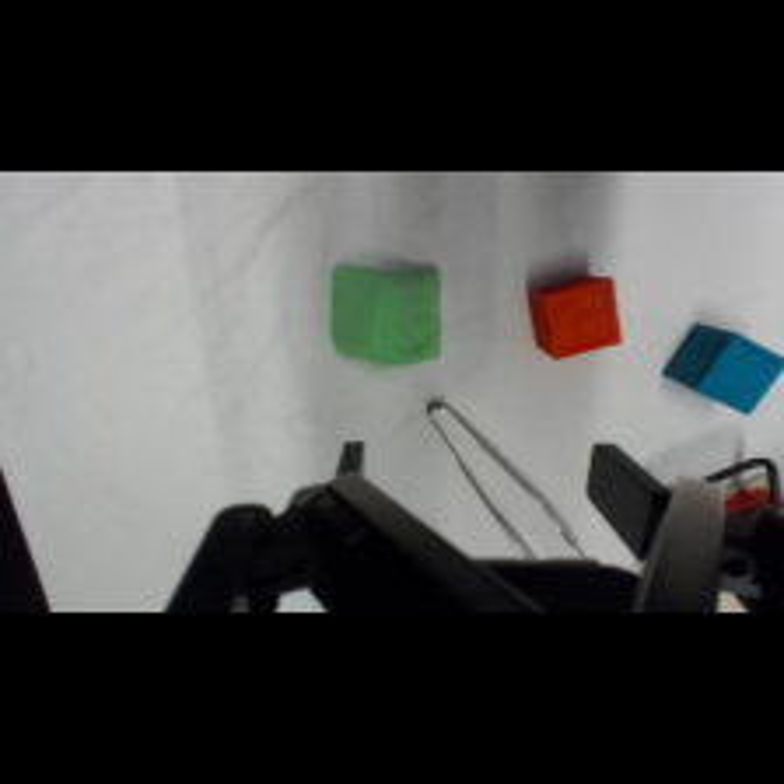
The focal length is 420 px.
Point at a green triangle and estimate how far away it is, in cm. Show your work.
Location: (386, 313)
Endpoints: (330, 311), (439, 311)
Size in pixels = 439 - 330 = 109 px
Actual size ≈ 9.9 cm
Depth = focal length * actual size / size in pixels = 420 * 9.9 / 109 = 38.1 cm
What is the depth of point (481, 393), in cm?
42.6
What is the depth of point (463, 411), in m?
0.431
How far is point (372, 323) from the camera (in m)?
0.360
